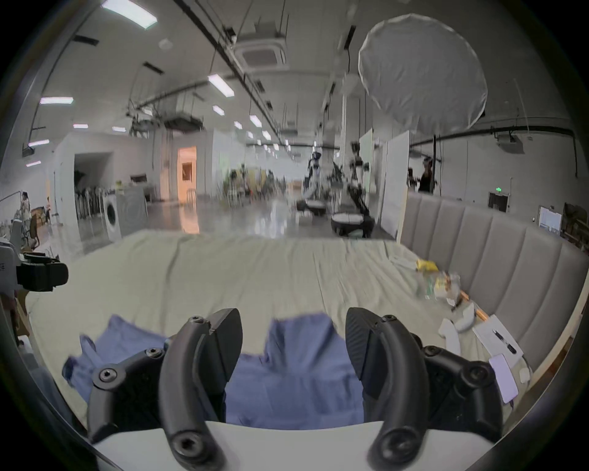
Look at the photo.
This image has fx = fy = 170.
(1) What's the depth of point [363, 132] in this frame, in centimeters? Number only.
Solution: 511.9
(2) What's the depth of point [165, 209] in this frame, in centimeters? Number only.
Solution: 466.0
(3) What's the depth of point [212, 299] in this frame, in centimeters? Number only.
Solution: 47.4
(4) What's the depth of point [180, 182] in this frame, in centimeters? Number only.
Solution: 628.9
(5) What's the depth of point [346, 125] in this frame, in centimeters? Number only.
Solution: 510.3
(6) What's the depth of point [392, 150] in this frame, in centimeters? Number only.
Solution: 267.2
